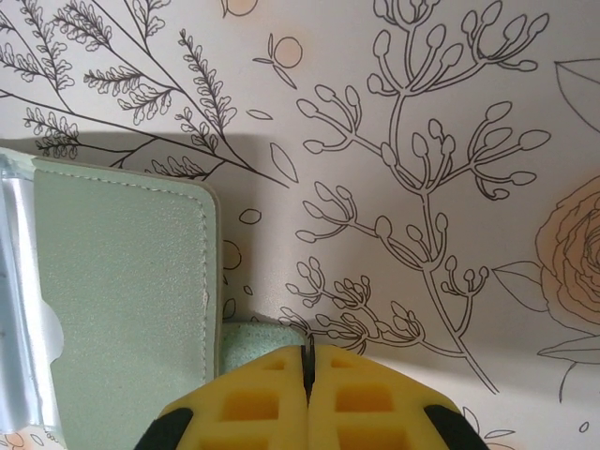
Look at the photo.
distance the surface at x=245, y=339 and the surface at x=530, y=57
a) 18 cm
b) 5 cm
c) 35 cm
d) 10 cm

d) 10 cm

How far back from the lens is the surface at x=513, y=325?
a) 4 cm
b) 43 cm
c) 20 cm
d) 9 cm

d) 9 cm

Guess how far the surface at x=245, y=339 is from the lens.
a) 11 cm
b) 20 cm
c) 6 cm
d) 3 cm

a) 11 cm

